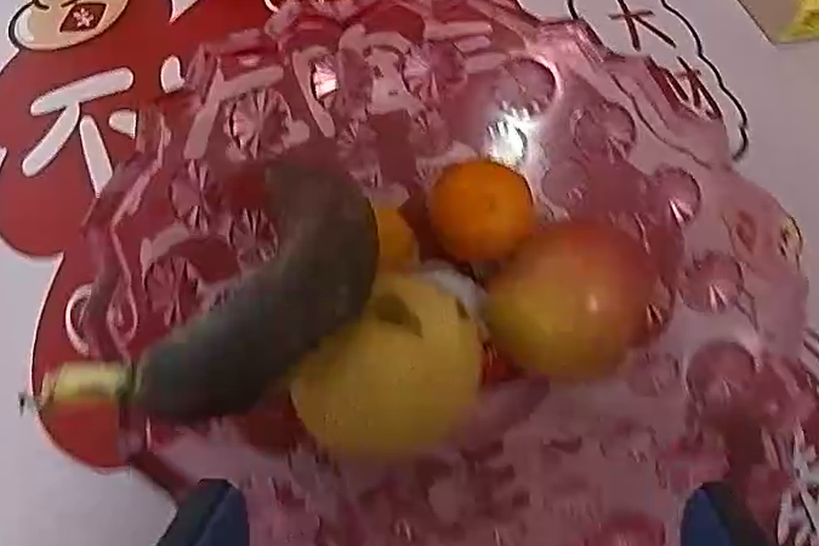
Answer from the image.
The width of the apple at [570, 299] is 2.7in.
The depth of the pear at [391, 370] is 9.4in.
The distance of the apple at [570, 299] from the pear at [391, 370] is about 3.0in.
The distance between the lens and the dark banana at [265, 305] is 8.3in.
